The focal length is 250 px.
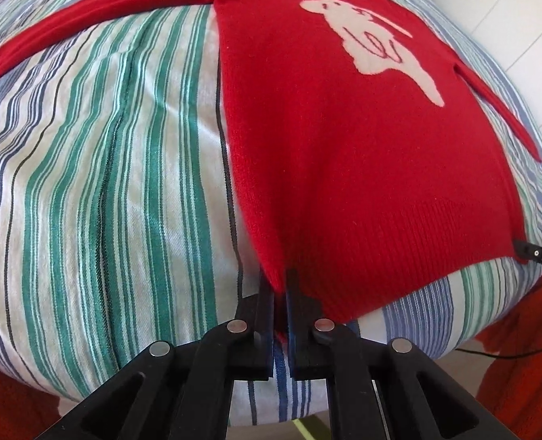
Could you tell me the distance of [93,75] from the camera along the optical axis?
11.3 cm

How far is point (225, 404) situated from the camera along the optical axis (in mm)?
51

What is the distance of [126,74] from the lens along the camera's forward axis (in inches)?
4.67

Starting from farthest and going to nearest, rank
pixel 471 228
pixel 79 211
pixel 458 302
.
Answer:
1. pixel 471 228
2. pixel 458 302
3. pixel 79 211

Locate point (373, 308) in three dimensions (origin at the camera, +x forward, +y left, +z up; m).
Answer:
(0.108, -0.049, -0.043)

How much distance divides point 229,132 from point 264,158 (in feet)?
0.08

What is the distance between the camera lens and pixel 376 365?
0.06 m

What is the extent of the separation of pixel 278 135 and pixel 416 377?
0.390ft

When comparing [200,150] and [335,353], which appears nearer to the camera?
[335,353]

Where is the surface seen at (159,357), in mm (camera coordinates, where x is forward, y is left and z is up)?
(60, 32, -40)

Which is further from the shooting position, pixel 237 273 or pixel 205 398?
pixel 237 273

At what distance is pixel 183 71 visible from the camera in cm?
12.8

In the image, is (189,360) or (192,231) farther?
(192,231)

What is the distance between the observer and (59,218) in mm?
84

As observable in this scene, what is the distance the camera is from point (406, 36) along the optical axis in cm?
24.0

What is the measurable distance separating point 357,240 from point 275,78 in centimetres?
10.7

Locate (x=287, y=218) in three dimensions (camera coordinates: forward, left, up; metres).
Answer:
(0.110, -0.007, 0.001)

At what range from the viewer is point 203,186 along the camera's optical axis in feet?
0.35

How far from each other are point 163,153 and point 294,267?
80 mm

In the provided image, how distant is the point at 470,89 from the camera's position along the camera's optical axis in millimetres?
254

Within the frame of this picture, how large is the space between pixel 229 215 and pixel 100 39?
18.5cm

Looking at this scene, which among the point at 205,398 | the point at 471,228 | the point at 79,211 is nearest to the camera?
the point at 205,398

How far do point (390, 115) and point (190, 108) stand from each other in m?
0.13
